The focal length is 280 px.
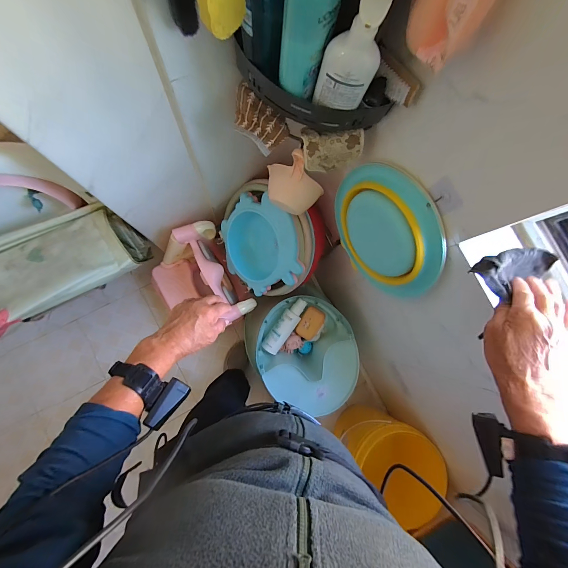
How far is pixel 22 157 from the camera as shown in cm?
68.9

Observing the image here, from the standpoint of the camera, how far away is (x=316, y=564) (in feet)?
0.58

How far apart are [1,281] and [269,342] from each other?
844mm

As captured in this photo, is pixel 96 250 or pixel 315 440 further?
pixel 96 250

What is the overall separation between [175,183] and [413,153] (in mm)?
628

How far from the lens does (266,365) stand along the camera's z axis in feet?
3.39

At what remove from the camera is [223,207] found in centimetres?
105.4

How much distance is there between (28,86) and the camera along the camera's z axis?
40.6 centimetres

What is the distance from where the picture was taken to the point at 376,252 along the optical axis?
0.66 metres

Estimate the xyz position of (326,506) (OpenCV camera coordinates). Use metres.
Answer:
(0.034, 0.180, 0.230)

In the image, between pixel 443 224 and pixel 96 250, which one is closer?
pixel 443 224

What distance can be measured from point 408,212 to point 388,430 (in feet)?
2.73

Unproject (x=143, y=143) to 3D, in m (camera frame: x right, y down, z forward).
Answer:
(-0.304, -0.304, 0.615)

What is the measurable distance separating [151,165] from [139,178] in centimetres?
4.9

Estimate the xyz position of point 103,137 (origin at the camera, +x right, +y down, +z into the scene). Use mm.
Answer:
(-350, -284, 551)

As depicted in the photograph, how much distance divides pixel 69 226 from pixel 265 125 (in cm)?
71.1

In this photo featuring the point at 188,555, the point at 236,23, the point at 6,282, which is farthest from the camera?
the point at 6,282

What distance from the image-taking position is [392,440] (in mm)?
1228

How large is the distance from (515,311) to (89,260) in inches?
40.38

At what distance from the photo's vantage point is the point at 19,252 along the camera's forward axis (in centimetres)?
85.3

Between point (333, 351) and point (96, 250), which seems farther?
point (333, 351)

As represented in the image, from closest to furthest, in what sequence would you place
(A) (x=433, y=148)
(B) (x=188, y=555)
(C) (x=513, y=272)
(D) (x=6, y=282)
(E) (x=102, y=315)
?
(B) (x=188, y=555) < (C) (x=513, y=272) < (A) (x=433, y=148) < (D) (x=6, y=282) < (E) (x=102, y=315)

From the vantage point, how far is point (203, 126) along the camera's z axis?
613mm
